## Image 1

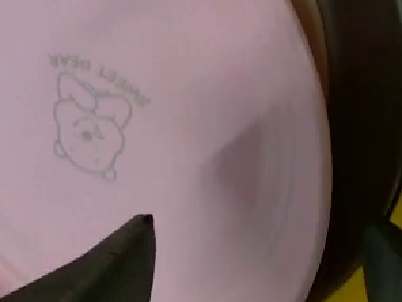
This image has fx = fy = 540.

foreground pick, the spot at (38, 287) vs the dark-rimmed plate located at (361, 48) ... the spot at (38, 287)
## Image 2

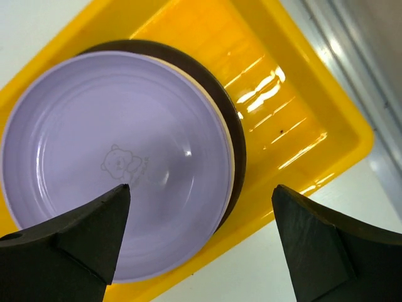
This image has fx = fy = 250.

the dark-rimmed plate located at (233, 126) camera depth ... 22.4 cm
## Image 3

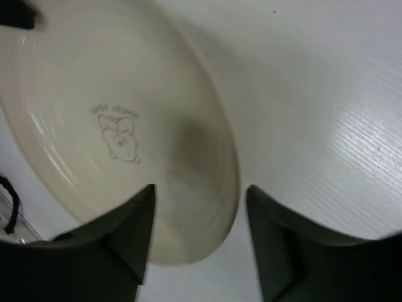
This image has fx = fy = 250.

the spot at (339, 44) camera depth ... 18.3 cm
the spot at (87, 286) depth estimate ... 6.2 cm
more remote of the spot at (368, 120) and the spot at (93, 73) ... the spot at (368, 120)
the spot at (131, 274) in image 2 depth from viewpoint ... 21.5 cm
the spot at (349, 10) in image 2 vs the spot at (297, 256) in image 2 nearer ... the spot at (297, 256) in image 2
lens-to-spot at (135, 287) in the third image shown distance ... 10.2 cm
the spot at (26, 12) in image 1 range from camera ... 19.8 cm
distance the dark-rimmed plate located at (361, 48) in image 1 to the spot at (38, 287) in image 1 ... 9.0 cm
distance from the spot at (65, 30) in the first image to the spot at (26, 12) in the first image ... 1.8 cm
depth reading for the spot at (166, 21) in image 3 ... 23.7 cm
